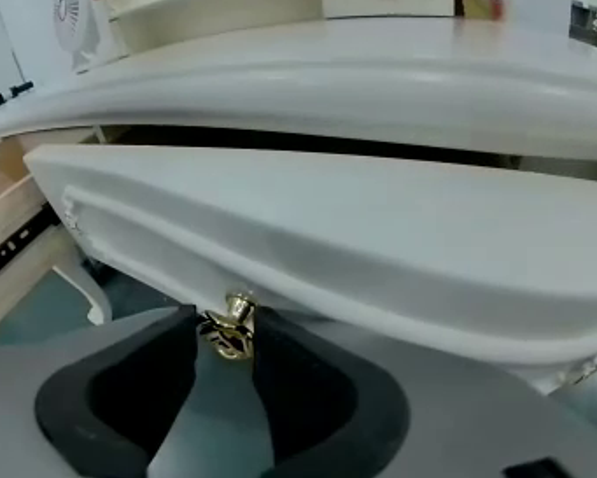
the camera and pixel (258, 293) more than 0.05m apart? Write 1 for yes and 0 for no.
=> 1
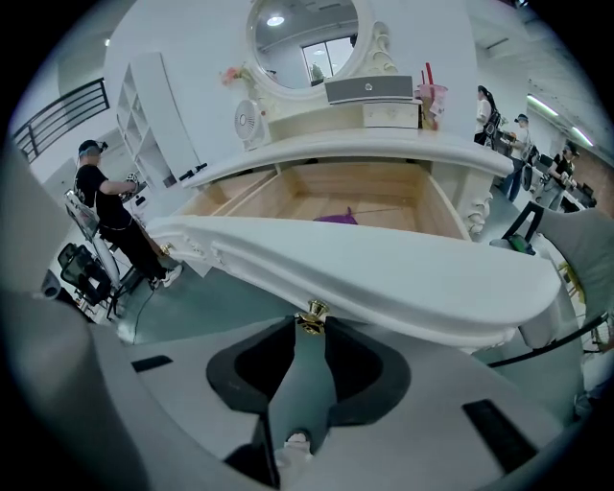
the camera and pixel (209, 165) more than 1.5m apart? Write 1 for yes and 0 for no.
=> 0
